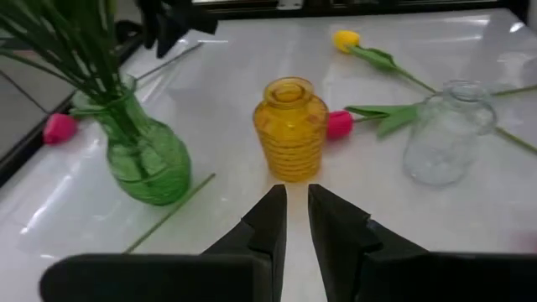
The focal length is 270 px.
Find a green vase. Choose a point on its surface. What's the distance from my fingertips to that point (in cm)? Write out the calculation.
Where the fingertips would meet: at (295, 201), depth: about 11.0 cm
Green vase: at (148, 158), depth: about 25.3 cm
Forward = object depth - fingertip depth = 25.3 - 11.0 = 14.3 cm
Right of the fingertips: about -12.5 cm
Down from the fingertips: about -1.4 cm
Straight-line distance = sqrt(forward^2 + right^2 + down^2) = sqrt(14.3^2 + (-12.5)^2 + (-1.4)^2) = 19.0 cm
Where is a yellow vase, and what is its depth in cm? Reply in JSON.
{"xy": [291, 111], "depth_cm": 24.1}
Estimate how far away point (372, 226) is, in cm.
7.0
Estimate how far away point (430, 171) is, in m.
0.267
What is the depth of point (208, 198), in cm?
30.1
